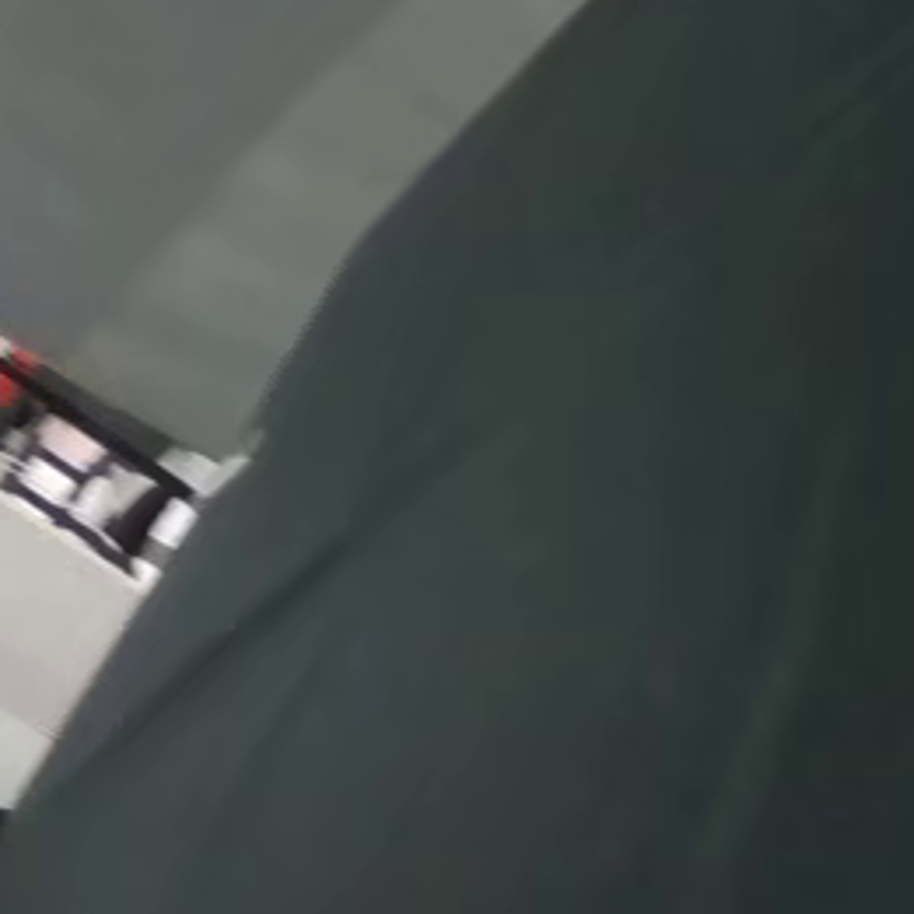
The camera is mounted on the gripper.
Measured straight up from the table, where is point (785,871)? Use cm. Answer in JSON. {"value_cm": 0.0}
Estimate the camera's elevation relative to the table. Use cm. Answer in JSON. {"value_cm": 12.3}
